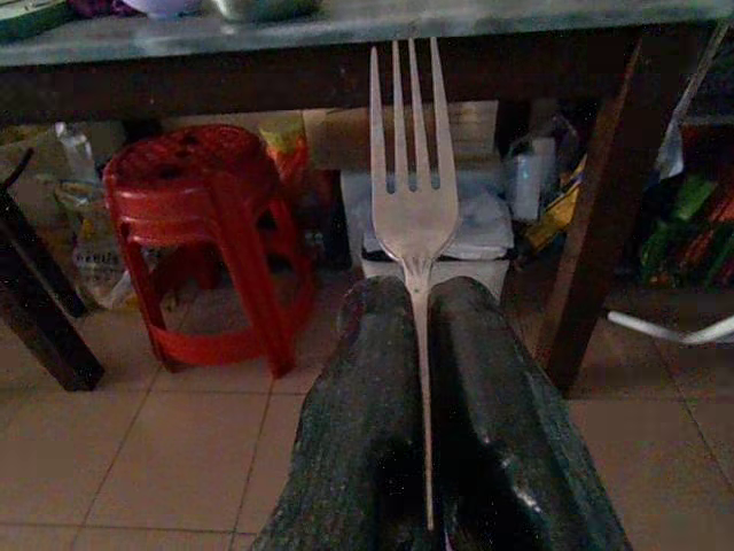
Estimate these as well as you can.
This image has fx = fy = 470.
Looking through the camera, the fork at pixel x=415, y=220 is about 12 centimeters away.
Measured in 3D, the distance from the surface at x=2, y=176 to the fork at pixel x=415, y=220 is 139 centimeters.
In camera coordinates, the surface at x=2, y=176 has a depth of 114 centimeters.
